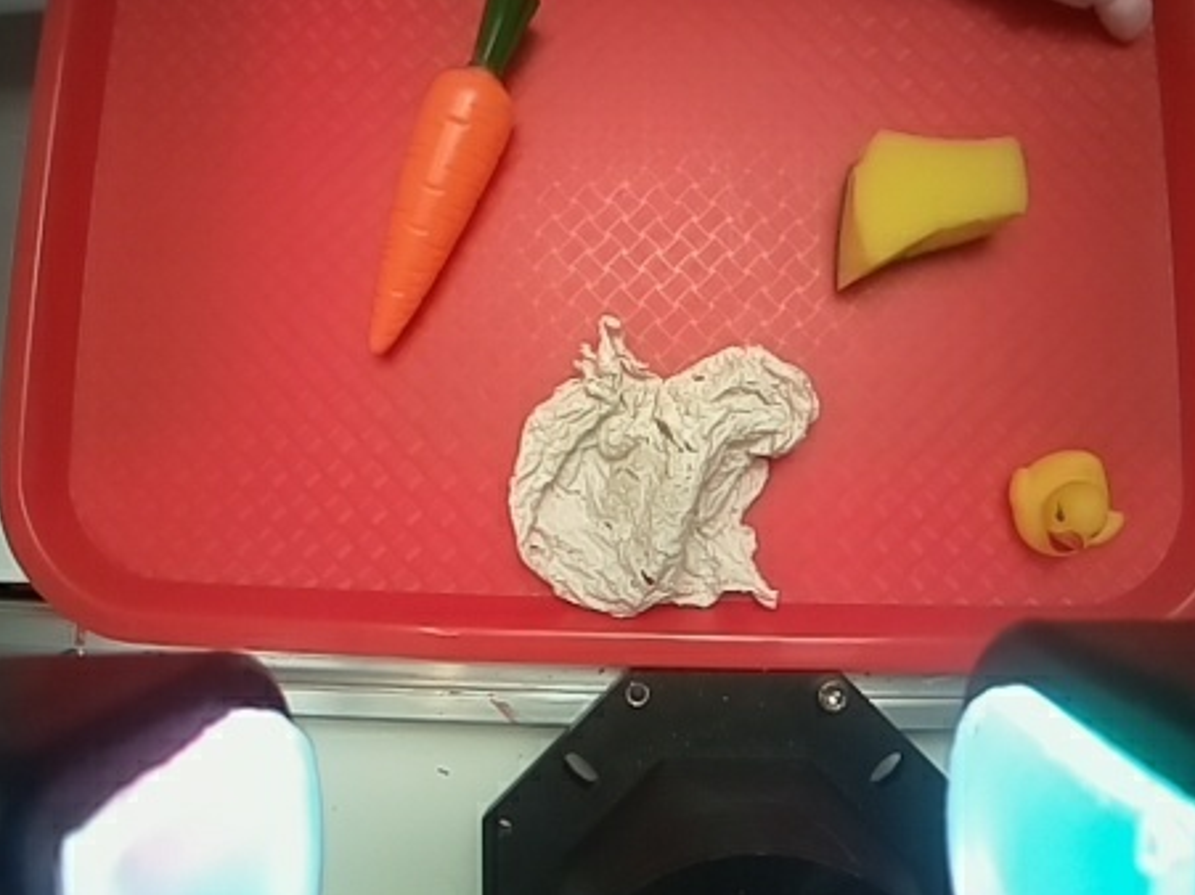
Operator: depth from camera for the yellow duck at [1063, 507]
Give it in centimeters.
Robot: 26.8 centimeters
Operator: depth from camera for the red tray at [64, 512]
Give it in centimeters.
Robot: 29.8 centimeters
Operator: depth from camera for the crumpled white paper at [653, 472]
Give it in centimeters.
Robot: 27.6 centimeters
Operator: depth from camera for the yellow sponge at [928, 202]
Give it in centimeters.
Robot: 27.6 centimeters
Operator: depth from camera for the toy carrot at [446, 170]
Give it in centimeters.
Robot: 29.2 centimeters
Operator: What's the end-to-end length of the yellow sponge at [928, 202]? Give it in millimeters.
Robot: 63 millimeters
